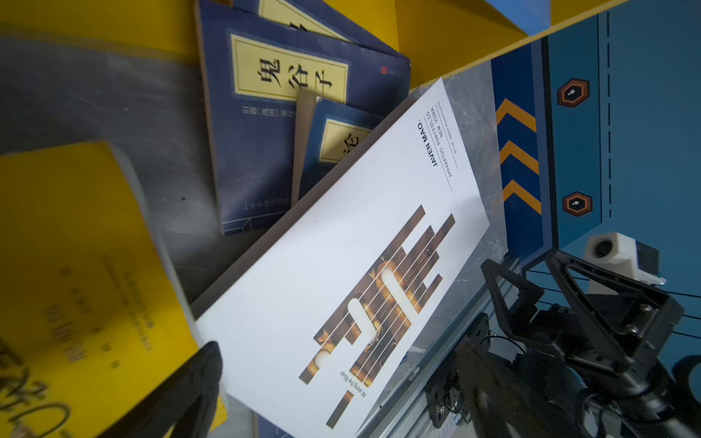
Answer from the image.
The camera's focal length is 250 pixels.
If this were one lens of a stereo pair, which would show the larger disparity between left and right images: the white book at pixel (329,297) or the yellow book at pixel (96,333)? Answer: the yellow book
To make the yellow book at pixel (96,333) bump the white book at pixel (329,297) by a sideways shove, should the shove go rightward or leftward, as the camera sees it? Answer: rightward
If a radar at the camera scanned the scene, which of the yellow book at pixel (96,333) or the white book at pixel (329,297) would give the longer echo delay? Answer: the white book
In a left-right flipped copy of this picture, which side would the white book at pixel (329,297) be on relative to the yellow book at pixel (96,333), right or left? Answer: left
